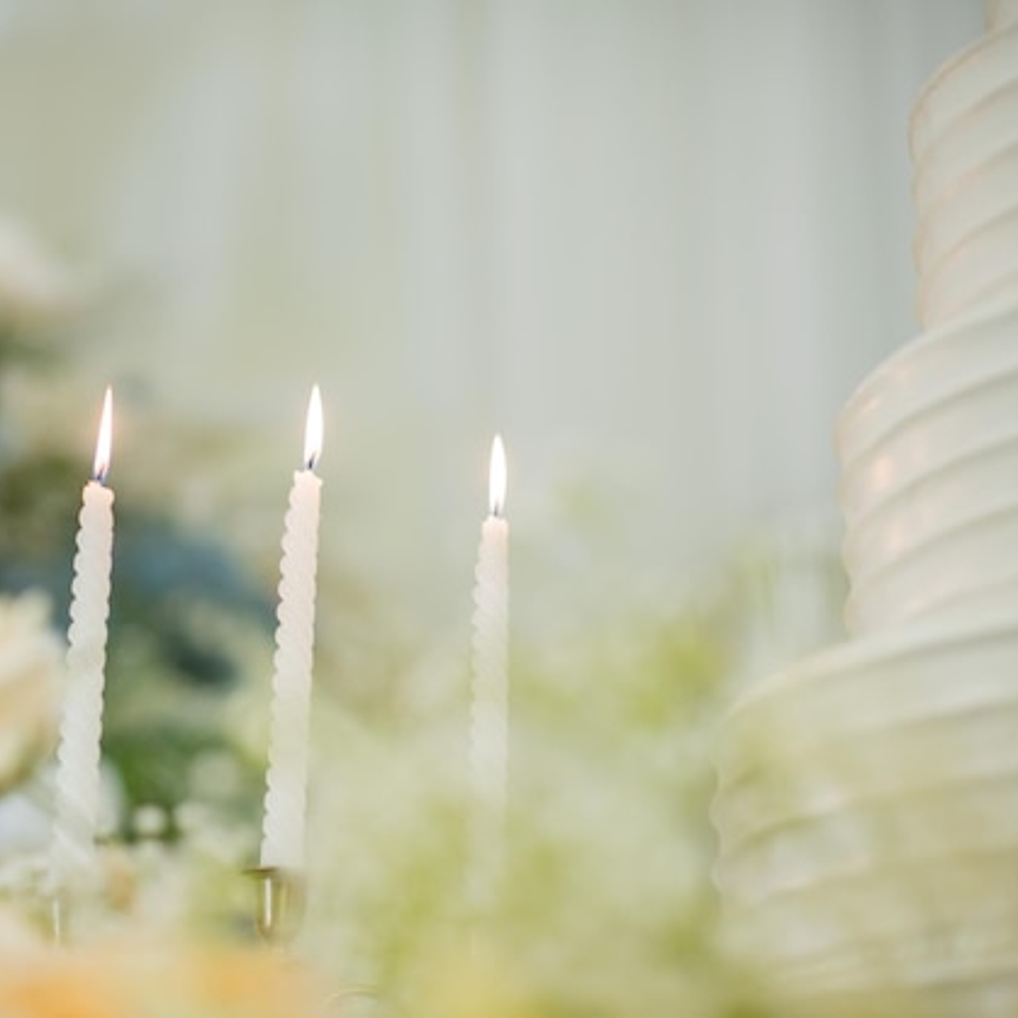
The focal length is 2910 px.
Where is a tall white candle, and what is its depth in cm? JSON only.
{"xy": [84, 680], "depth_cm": 98.5}
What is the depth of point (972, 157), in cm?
126.2
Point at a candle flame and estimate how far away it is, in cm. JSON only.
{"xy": [103, 442], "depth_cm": 115.4}
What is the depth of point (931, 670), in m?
1.048
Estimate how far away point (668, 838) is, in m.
0.772
